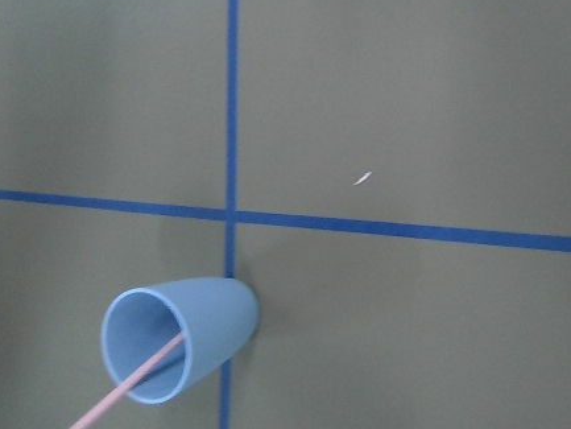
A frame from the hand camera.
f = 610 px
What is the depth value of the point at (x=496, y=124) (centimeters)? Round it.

Maybe 40 cm.

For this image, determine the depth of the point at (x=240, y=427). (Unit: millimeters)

529 mm, roughly.

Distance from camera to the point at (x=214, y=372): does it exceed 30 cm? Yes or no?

Yes.

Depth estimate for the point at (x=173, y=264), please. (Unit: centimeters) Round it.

55 cm, roughly.

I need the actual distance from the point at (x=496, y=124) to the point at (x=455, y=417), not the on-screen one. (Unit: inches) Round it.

~8 in

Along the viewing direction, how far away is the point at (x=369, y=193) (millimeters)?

About 448 mm.

